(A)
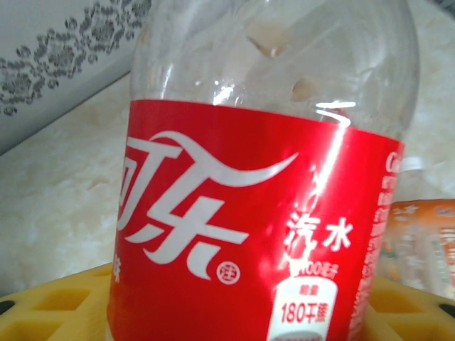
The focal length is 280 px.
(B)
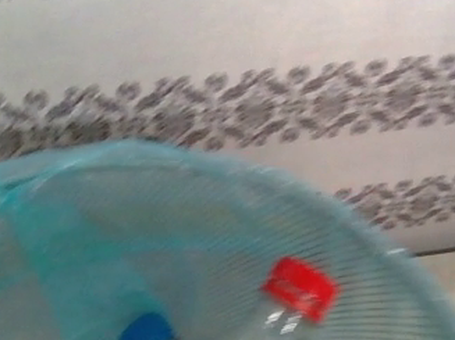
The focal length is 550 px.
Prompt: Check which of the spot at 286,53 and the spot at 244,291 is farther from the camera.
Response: the spot at 286,53

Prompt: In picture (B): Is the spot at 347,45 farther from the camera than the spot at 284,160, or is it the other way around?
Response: the spot at 284,160

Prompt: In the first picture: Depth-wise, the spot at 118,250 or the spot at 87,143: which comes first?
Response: the spot at 118,250

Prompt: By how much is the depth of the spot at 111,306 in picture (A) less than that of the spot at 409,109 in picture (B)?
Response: 37.9 cm

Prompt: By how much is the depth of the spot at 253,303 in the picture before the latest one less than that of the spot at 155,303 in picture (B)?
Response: 26.0 cm

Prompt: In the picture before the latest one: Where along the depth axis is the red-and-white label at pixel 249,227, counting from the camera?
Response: about 4.9 cm

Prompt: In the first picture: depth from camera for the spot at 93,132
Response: about 37.9 cm

